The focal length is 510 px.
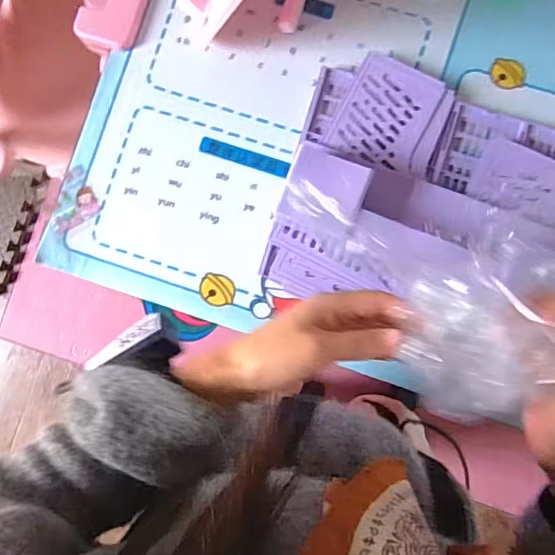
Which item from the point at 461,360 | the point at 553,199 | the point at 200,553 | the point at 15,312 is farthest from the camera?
the point at 15,312

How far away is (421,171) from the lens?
1.833 ft

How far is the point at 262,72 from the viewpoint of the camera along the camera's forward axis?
578 millimetres

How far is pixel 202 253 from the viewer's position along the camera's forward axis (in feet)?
1.892

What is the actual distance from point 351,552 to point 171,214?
43.6 cm

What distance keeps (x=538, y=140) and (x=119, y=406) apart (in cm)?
50.3

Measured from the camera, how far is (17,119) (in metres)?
0.821

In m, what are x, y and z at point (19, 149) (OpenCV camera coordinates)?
(-0.430, -0.213, 0.837)

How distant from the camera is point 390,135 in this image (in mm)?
558

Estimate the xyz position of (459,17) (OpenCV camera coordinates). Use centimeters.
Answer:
(19.7, -28.2, 56.6)

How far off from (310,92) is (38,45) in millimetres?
525

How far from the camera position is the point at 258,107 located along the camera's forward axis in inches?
22.81

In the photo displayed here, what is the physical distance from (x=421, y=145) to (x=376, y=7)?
0.166 metres

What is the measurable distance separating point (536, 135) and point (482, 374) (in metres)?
0.360

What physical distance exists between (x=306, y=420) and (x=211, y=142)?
0.328m

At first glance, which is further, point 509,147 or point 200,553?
point 509,147

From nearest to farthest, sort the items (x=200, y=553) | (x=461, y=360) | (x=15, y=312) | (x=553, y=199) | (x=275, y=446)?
(x=200, y=553) → (x=461, y=360) → (x=275, y=446) → (x=553, y=199) → (x=15, y=312)

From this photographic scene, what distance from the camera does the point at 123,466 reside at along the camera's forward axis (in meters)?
0.314

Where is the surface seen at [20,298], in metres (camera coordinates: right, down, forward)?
(-0.585, 0.049, 1.137)

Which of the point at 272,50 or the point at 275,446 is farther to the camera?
the point at 272,50

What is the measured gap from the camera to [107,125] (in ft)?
1.888

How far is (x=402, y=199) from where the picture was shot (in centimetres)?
54.2

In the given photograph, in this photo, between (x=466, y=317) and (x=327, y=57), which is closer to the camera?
(x=466, y=317)
